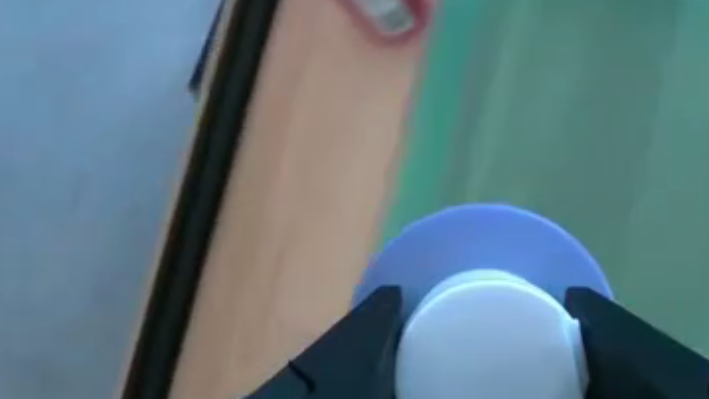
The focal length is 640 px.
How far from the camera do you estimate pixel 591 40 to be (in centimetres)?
35.3

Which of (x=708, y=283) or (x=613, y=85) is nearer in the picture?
(x=708, y=283)

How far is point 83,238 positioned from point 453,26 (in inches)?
49.34

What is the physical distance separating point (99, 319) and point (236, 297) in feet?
3.672

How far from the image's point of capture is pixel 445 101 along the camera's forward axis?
1.235 feet

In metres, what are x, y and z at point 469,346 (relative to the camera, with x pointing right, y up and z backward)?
(0.015, -0.020, -0.084)

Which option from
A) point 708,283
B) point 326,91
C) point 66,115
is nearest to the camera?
point 708,283

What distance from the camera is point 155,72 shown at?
1430mm

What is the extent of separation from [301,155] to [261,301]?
0.093 m

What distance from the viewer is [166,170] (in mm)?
1391

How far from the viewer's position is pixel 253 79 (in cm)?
41.3

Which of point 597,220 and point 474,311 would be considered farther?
point 597,220

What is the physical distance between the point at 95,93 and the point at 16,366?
2.026ft

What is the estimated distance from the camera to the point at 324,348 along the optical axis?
80 mm

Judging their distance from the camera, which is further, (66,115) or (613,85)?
(66,115)

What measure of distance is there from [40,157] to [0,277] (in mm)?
281

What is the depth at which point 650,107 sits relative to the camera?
340 mm

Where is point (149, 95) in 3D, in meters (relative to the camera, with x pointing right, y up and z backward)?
(-0.436, 0.222, -1.427)

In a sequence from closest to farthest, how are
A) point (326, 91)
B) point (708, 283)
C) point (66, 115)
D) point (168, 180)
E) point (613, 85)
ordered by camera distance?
1. point (708, 283)
2. point (613, 85)
3. point (326, 91)
4. point (168, 180)
5. point (66, 115)

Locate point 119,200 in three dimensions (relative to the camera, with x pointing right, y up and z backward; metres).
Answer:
(-0.497, -0.003, -1.422)

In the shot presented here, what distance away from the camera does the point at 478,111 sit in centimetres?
36.9

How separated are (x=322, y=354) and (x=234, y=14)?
0.364m

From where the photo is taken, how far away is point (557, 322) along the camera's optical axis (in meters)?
0.083
